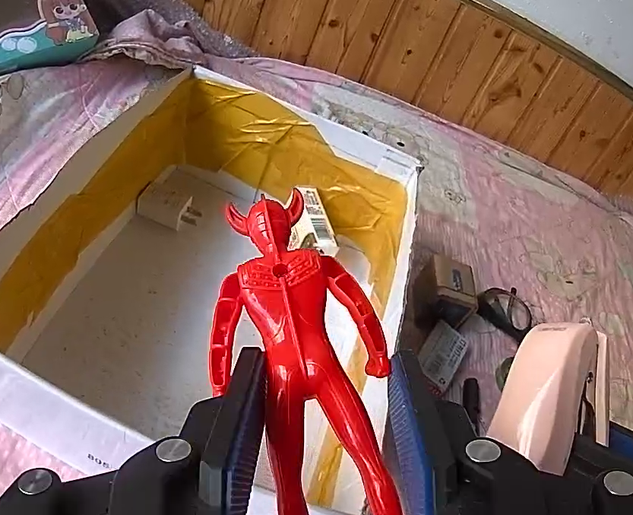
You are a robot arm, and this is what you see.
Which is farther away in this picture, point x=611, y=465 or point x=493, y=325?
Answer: Point x=493, y=325
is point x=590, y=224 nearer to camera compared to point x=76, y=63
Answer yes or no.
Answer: No
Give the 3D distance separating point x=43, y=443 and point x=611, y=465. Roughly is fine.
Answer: 29 centimetres
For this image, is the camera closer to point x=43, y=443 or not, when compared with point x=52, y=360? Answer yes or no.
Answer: Yes
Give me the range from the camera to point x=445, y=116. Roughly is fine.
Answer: 73 centimetres
